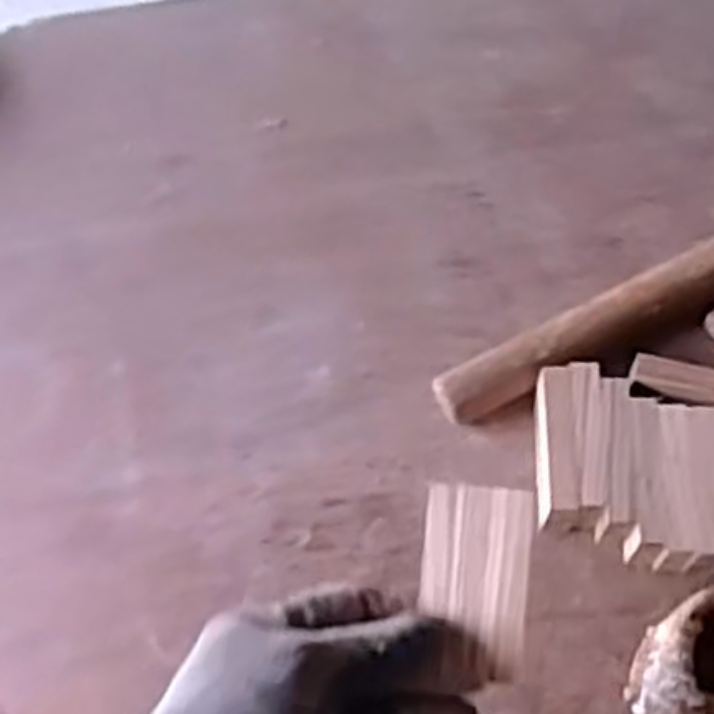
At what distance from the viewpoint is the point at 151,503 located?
65.7 centimetres

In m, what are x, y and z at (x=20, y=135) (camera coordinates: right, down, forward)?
(-0.210, -0.138, 0.752)

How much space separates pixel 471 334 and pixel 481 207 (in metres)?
0.083

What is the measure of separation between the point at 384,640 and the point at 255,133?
0.383 meters

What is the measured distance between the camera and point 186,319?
695 millimetres

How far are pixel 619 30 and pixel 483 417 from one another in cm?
27.7

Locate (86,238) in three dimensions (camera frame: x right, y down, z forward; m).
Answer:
(-0.163, -0.071, 0.722)

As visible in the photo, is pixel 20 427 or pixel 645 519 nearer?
pixel 645 519

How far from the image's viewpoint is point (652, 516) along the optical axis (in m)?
0.604

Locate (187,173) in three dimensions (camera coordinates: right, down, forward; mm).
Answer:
(-103, -112, 732)

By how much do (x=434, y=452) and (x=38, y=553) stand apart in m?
0.225

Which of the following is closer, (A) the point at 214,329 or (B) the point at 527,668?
(B) the point at 527,668

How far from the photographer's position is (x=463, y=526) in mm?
496

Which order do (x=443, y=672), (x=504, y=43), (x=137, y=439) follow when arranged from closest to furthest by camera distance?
(x=443, y=672)
(x=137, y=439)
(x=504, y=43)

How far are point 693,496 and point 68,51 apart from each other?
48.0cm

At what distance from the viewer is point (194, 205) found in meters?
0.723

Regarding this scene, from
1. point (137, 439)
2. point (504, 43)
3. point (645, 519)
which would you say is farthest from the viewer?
point (504, 43)

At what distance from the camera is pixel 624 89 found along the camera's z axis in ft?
2.453

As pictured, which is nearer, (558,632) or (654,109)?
(558,632)

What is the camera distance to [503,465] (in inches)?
25.93

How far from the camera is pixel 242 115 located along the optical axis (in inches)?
29.28

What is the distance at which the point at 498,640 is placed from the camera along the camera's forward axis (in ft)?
1.567

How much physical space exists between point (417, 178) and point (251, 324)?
0.452 feet
